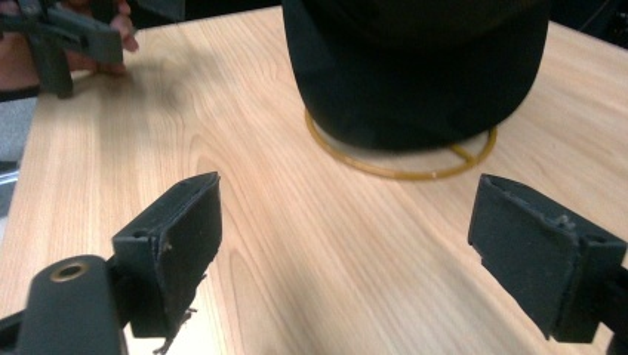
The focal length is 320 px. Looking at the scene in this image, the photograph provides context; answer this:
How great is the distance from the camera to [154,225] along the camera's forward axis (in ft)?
0.22

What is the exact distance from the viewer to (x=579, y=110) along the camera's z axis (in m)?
0.29

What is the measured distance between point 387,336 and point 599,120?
27.5 centimetres

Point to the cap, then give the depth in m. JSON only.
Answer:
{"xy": [415, 73], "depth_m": 0.209}

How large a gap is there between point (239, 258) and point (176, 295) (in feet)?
0.38

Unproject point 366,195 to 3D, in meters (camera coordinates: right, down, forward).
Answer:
(0.036, 0.013, 0.218)

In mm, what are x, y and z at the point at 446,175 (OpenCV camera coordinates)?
(95, -1, 229)

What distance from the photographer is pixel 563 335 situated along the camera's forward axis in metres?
0.07

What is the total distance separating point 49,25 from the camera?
20.5 centimetres

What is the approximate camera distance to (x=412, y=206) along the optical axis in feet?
0.69

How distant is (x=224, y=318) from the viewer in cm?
16.1

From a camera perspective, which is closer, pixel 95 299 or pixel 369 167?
pixel 95 299

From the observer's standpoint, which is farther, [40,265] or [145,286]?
[40,265]

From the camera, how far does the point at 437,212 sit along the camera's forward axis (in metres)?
0.21

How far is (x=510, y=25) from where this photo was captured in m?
0.21

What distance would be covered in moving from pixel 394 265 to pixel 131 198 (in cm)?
17.6

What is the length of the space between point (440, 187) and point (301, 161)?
0.330ft
